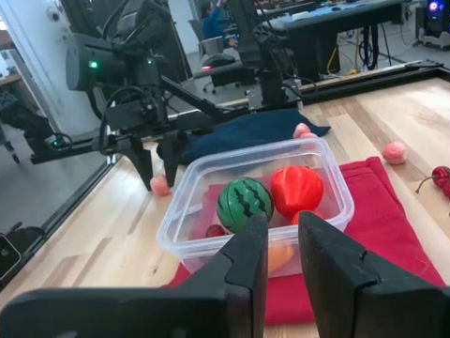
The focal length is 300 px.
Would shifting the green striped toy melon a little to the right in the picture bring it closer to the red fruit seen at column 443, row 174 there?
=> yes
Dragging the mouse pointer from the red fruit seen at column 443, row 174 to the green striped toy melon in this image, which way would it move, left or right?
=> left
